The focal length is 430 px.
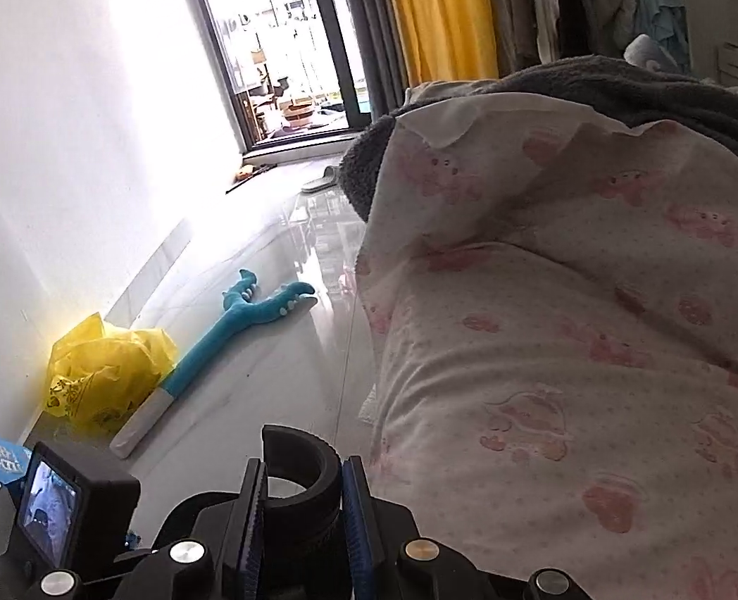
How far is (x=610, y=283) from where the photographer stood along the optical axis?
0.310 m

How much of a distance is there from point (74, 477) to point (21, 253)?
0.950 m

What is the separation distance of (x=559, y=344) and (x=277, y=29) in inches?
116.38

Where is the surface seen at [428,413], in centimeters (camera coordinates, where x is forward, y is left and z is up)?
(26.1, -3.8, -6.9)

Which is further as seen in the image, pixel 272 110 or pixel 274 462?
pixel 272 110

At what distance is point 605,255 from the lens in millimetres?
301

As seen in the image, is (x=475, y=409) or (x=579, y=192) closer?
(x=475, y=409)

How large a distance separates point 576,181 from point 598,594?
29.2 centimetres

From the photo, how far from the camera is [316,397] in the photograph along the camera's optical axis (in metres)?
0.861

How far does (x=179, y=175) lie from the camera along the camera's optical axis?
158.2cm

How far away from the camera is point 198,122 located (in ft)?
5.820

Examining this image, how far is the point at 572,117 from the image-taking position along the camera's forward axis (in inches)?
11.10

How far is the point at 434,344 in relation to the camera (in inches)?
12.05

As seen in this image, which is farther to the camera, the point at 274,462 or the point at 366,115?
the point at 366,115

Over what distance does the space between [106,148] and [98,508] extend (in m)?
1.340

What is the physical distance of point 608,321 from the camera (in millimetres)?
289

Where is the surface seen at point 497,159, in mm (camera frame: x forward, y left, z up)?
(314, -101, 109)
